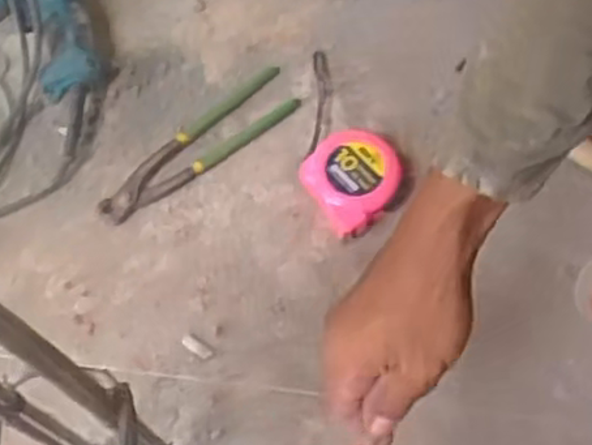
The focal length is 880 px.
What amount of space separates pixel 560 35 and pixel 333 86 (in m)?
0.48

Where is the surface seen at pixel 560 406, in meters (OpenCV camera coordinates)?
(0.224, 0.155, 0.756)

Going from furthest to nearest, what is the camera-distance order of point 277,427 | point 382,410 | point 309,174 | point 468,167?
point 309,174
point 277,427
point 382,410
point 468,167

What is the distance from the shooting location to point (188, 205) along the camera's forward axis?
822mm

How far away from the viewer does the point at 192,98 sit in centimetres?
87.3

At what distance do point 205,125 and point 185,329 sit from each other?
8.01 inches

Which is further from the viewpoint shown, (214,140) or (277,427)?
(214,140)

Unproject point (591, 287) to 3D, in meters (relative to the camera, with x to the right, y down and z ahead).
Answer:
(0.263, 0.058, 0.793)

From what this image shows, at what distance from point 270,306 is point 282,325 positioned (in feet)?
0.07

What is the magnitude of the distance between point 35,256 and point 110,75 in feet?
0.67

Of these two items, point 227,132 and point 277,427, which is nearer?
point 277,427

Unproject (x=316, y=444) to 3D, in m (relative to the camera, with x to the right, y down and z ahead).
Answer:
(0.016, 0.182, 0.732)

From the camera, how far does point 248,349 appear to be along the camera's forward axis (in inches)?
30.38

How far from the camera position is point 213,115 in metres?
0.86

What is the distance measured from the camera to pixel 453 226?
45.3 centimetres

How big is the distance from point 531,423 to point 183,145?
0.40 metres

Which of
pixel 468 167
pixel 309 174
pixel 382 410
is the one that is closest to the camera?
pixel 468 167

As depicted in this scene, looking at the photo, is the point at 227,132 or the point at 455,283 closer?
the point at 455,283

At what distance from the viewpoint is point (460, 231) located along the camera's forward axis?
454 mm

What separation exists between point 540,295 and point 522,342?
5.1 cm

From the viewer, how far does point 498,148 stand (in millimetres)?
440

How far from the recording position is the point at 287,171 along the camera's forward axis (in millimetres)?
838

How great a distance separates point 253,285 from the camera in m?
0.80
